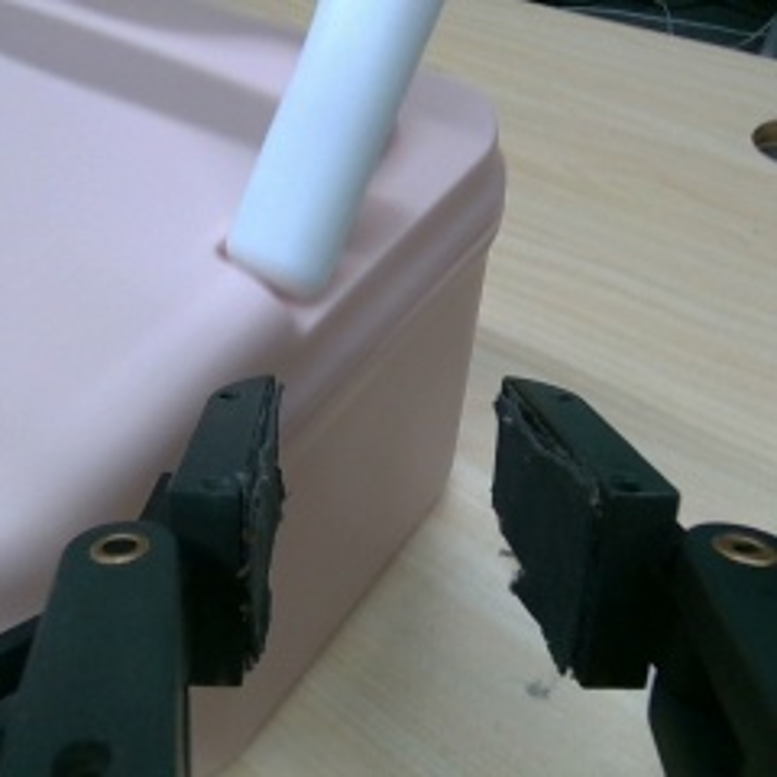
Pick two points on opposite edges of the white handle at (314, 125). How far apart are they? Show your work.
Actual span ≈ 1.8 cm
Opposite edges: (278, 111), (380, 153)
Span in the image = √((380 - 278)² + (153 - 111)²) = 110 px
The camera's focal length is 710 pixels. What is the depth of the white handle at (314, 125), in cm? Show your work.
Distance from the camera = focal length · actual span / span in the image = 710 · 1.8 / 110 = 11.6 cm
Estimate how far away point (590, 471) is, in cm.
7.5
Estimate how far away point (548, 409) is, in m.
0.091
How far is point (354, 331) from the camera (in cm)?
13.5
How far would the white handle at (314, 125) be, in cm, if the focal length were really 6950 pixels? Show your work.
Distance from the camera = focal length · actual span / span in the image = 6950 · 1.8 / 110 = 113.7 cm
